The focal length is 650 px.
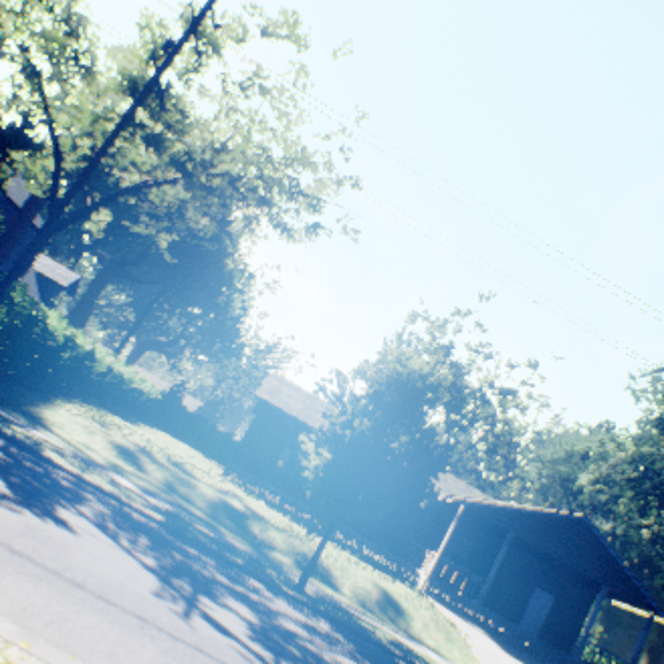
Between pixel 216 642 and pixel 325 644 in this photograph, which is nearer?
pixel 216 642

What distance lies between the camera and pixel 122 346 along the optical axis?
2686 inches

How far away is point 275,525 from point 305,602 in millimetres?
8392

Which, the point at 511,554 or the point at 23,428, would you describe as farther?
the point at 511,554

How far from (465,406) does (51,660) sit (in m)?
67.1

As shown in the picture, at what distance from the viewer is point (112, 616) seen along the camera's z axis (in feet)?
21.5

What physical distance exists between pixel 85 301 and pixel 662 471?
70.6 meters

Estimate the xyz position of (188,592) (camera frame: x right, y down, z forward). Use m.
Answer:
(-2.05, 3.78, 9.27)

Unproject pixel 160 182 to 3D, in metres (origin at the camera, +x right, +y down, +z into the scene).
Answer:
(-6.32, -5.46, 24.40)

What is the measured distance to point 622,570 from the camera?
93.9 feet

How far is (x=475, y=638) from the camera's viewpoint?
76.3 feet

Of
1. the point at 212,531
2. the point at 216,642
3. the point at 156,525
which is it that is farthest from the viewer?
the point at 212,531

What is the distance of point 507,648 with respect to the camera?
25.1m

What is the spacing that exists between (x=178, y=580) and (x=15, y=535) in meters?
2.94

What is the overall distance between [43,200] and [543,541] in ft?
108

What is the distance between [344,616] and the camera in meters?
14.4

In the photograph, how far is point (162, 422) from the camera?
5373 cm

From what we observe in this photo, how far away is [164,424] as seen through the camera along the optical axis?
53622 mm

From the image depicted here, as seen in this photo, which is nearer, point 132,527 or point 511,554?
point 132,527

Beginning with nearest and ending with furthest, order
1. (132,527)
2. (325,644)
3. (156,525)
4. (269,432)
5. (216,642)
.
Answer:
(216,642) < (325,644) < (132,527) < (156,525) < (269,432)

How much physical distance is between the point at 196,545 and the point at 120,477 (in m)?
4.08

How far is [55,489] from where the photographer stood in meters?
11.3

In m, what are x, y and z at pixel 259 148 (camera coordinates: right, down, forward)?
(-2.75, -7.00, 25.29)
